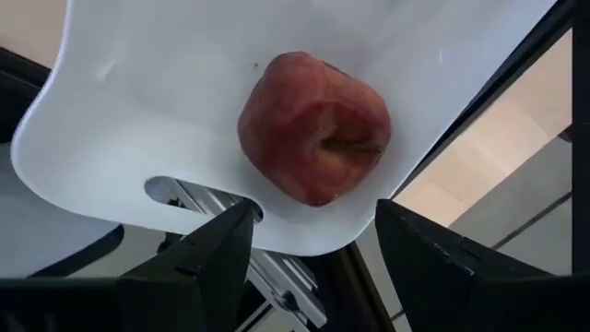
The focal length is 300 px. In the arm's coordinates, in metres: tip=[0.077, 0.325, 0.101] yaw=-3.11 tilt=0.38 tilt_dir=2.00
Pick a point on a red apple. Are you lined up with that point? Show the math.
Red apple: at (314, 126)
Where the gripper would land: (310, 172)
Gap right in the image ≈ 0.002 m
Gap up in the image ≈ 0.019 m
Image right, in the arm's axes = (cos(yaw), sin(yaw)) = (cos(-3.11), sin(-3.11)) = (-1.000, -0.032)
Image up, in the arm's axes = (-sin(yaw), cos(yaw)) = (0.032, -1.000)
Move = gap right * image right + gap up * image up = 0.002 * (-1.000, -0.032) + 0.019 * (0.032, -1.000) = (-0.001, -0.019) m
Target = tip + move = (0.077, 0.325) + (-0.001, -0.019) = (0.076, 0.306) m
Distance to move = sqrt((-0.001)^2 + (-0.019)^2) = 0.019 m
Lined up (within 0.02 m)? 0.019 < 0.02, so yes
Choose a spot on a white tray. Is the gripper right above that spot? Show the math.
White tray: at (138, 101)
Where the gripper would land: (310, 172)
Gap right in the image ≈ -0.086 m
Gap up in the image ≈ 0.002 m
Image right, in the arm's axes = (cos(yaw), sin(yaw)) = (cos(-3.11), sin(-3.11)) = (-1.000, -0.032)
Image up, in the arm's axes = (-sin(yaw), cos(yaw)) = (0.032, -1.000)
Move = gap right * image right + gap up * image up = -0.086 * (-1.000, -0.032) + 0.002 * (0.032, -1.000) = (0.086, 0.001) m
Target = tip + move = (0.077, 0.325) + (0.086, 0.001) = (0.163, 0.326) m
Distance to move = sqrt(0.086^2 + 0.001^2) = 0.086 m
Lined up (within 0.02 m)? 0.086 >= 0.02, so no
